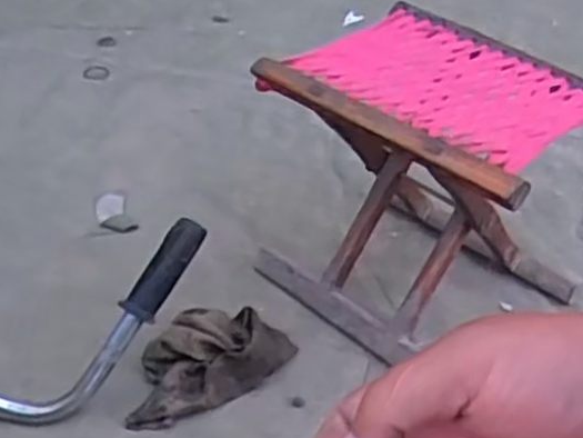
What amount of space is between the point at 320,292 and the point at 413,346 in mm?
139

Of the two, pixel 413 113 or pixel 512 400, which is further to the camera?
pixel 413 113

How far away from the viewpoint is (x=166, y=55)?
1495 mm

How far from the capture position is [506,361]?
10.38 inches

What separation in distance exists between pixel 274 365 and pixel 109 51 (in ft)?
2.70

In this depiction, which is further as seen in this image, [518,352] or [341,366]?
[341,366]

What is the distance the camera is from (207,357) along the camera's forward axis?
86.3 centimetres

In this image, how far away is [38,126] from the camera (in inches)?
49.82

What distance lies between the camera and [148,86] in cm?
140.8

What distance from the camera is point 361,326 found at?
94.4 centimetres

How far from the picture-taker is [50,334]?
941mm

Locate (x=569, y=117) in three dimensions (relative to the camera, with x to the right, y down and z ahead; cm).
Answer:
(27.4, -10.0, 78.2)

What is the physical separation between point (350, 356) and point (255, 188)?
34.3cm

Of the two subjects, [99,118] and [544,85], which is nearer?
[544,85]

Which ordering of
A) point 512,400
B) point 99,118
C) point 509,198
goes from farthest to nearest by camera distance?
1. point 99,118
2. point 509,198
3. point 512,400

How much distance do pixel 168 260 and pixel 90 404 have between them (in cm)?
17.1

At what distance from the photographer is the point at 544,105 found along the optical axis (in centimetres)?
79.9

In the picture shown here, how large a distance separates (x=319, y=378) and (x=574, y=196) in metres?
0.51

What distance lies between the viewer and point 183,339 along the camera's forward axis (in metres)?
0.87

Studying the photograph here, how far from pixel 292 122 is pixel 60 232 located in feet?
1.36

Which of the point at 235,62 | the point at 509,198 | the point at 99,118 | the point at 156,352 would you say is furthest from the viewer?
the point at 235,62

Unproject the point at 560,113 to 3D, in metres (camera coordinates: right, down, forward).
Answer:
(0.266, -0.104, 0.786)

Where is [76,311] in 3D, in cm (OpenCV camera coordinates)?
(-25.1, 10.8, 97.2)
